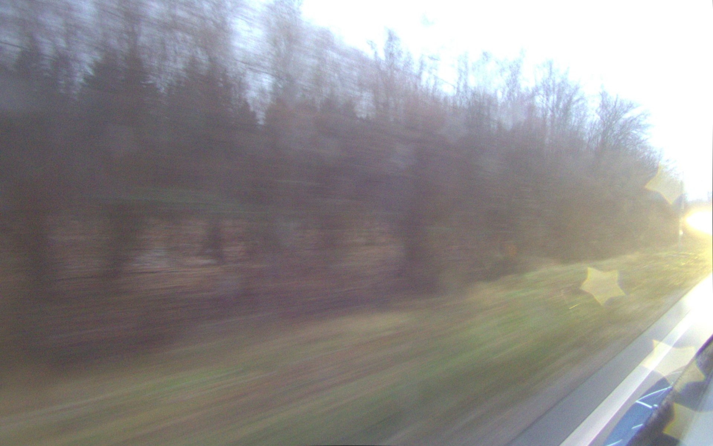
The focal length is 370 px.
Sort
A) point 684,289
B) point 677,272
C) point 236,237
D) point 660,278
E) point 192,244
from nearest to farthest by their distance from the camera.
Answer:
point 192,244
point 236,237
point 684,289
point 660,278
point 677,272

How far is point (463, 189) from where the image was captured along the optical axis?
11.6 m

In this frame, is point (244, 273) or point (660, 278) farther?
point (660, 278)

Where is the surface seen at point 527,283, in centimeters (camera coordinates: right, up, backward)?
(462, -163, -969)

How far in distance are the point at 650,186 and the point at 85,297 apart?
37.2m

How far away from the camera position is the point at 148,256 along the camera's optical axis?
6330 mm

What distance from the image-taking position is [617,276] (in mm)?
10072

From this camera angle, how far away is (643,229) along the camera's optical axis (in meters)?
26.8

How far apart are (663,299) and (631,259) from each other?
868 centimetres

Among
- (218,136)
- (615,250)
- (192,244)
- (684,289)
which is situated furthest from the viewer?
(615,250)

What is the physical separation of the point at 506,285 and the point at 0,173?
1004cm

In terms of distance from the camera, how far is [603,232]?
18029 millimetres

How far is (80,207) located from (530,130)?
13.7m

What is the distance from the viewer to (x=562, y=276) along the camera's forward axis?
410 inches

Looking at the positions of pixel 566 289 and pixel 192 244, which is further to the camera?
pixel 566 289

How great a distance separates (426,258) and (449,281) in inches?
80.0

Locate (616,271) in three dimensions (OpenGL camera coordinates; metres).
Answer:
(7.78, -1.50, -10.83)

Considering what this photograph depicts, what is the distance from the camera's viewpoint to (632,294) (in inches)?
301

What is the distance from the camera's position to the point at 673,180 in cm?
3777

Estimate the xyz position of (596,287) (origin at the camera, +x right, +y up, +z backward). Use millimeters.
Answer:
(5816, -1575, -8766)

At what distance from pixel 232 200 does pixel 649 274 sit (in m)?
11.4

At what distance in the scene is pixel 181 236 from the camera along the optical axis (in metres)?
5.88

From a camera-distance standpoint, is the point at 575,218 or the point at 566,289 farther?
the point at 575,218
